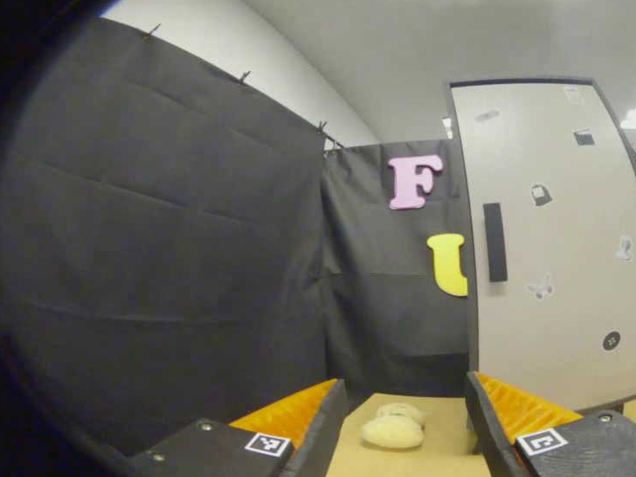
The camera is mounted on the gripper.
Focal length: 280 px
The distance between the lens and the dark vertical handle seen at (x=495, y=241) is 403 millimetres.
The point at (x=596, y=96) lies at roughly 293 millimetres from the camera.
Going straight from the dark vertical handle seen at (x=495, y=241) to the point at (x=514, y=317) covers 160 millimetres.
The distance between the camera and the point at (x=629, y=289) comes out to 235 millimetres.
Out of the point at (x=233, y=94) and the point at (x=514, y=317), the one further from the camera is the point at (x=233, y=94).
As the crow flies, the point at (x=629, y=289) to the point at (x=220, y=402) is 1158 millimetres.
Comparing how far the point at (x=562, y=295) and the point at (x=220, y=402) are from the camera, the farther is the point at (x=220, y=402).
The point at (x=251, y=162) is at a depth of 1118 millimetres.
